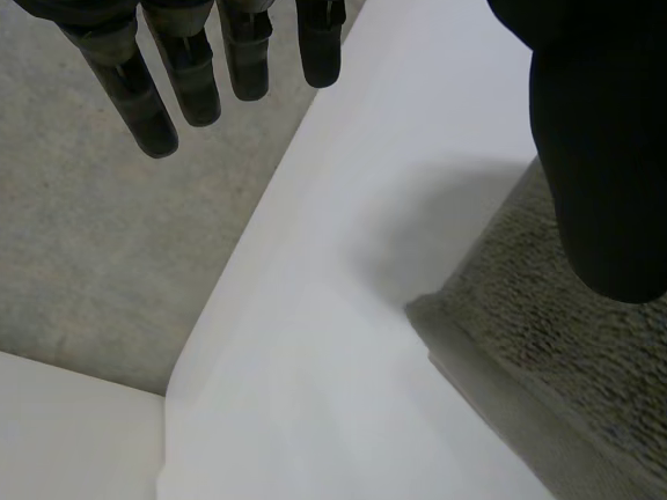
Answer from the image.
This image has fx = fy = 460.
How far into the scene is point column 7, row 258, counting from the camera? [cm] 50.5 centimetres
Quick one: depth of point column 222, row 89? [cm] 53.3 centimetres
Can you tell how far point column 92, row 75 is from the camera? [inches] 19.1 inches
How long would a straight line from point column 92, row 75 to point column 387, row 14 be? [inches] 12.5 inches
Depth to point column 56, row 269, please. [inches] 20.7 inches
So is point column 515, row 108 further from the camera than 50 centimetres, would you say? no
